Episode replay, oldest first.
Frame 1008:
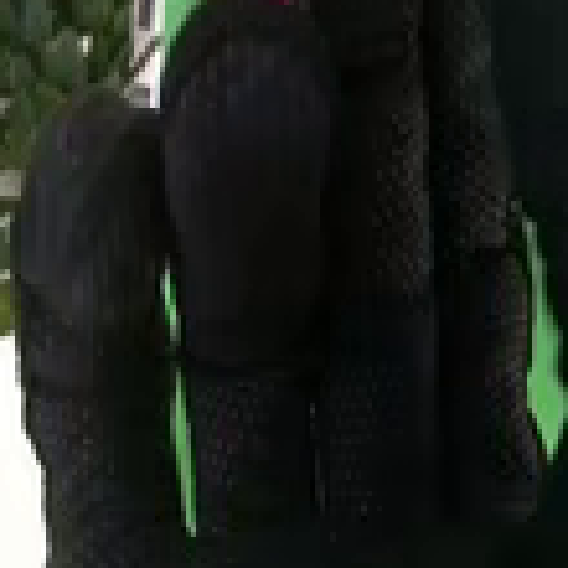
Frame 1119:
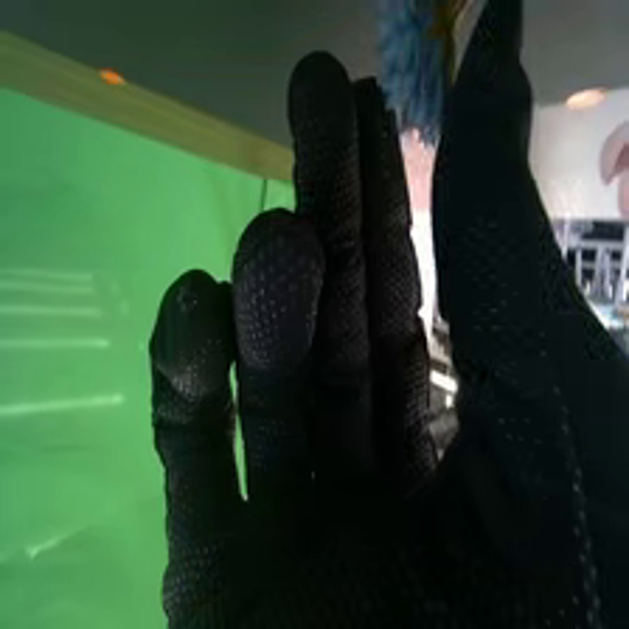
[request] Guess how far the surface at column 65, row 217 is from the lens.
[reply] 0.89 metres
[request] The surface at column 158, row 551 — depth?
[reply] 1.13 metres
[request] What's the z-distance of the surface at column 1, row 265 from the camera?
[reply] 0.82 metres
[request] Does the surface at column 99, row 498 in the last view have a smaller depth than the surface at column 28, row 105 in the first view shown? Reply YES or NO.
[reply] YES
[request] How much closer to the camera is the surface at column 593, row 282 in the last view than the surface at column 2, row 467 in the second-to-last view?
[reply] 0.60 metres
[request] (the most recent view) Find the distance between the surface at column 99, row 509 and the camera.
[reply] 1.01 metres
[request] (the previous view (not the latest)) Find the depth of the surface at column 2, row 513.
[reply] 3.20 metres
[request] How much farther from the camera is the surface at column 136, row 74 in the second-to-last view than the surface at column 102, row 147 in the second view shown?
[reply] 2.01 metres
